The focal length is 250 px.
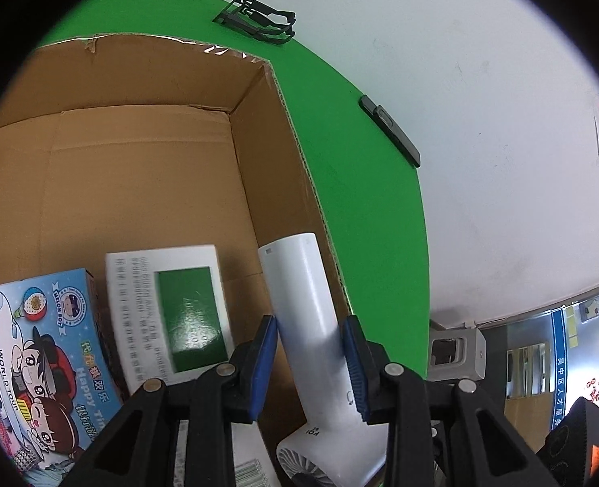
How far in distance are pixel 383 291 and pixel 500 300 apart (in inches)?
64.21

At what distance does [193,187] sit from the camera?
183mm

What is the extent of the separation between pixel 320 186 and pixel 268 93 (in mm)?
140

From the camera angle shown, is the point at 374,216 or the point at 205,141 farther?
the point at 374,216

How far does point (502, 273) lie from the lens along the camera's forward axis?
1030 mm

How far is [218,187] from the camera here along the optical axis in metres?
0.198

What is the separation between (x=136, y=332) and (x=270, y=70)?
0.745ft

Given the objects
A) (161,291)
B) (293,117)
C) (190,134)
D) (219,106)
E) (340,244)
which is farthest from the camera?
(293,117)

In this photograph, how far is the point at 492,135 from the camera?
1.727ft

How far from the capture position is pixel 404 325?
31.6 cm

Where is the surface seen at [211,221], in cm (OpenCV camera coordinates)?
(-6.9, -1.7, 18.4)

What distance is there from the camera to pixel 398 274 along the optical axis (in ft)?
1.133

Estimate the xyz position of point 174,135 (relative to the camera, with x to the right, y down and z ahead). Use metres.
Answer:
(-0.110, -0.096, 0.184)

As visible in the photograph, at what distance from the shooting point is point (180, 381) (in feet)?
0.329

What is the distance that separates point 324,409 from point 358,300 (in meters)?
0.185

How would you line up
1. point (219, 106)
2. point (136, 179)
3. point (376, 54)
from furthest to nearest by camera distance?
point (376, 54)
point (219, 106)
point (136, 179)

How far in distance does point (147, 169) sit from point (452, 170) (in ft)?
2.736

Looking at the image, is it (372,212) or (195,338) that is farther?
(372,212)

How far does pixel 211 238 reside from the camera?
180 millimetres

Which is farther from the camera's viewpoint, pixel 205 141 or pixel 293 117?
pixel 293 117

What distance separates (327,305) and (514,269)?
144.6 cm

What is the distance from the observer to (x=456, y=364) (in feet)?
3.821

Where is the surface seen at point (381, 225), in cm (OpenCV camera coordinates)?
(12.4, -2.8, 36.2)
